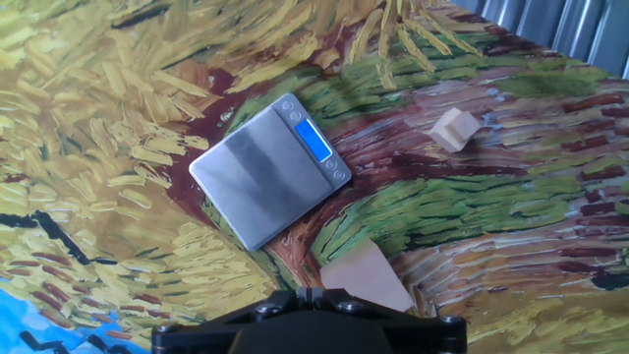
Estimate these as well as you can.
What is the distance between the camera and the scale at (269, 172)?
~16.9 in.
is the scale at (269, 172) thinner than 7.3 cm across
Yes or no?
No.
